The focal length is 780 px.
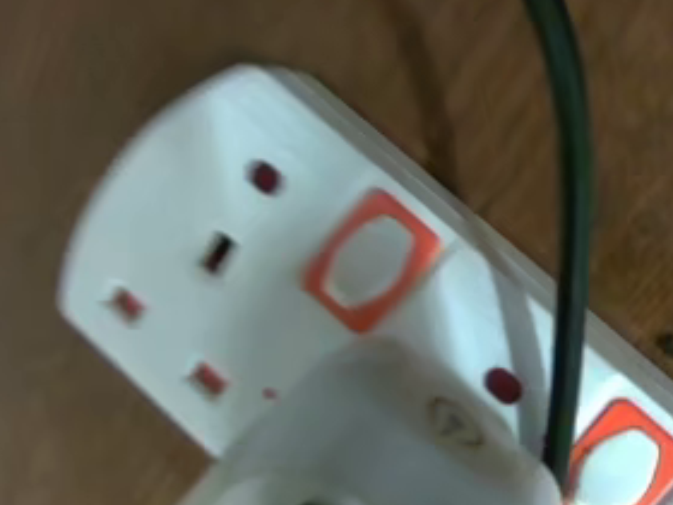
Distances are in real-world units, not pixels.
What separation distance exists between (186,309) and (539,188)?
0.227ft

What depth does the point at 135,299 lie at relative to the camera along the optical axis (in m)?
0.156

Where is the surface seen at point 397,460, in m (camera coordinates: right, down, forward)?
(0.008, 0.027, 0.101)

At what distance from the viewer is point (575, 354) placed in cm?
11.6

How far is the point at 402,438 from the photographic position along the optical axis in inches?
4.02

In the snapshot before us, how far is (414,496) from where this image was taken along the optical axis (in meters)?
0.099

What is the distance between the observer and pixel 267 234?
14.1 cm

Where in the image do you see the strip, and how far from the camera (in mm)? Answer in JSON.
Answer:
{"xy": [186, 229], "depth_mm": 148}

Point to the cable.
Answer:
(573, 159)

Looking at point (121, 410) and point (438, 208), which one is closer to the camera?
point (438, 208)

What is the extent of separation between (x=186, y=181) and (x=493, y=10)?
63 mm

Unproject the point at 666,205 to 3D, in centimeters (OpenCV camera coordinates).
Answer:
(5.8, -0.8, 13.1)

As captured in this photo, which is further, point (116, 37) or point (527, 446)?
point (116, 37)

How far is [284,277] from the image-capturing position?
14.0 cm

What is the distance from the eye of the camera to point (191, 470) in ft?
0.643

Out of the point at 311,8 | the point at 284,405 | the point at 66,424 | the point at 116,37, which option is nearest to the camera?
the point at 284,405

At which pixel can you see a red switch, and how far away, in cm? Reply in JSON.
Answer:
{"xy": [621, 467], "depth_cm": 11.6}

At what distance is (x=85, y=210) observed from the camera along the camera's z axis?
0.199m

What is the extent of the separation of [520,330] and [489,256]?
14 millimetres

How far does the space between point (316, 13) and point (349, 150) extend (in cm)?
3.8

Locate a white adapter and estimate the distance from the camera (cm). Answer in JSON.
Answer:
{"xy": [328, 479], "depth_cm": 10.1}
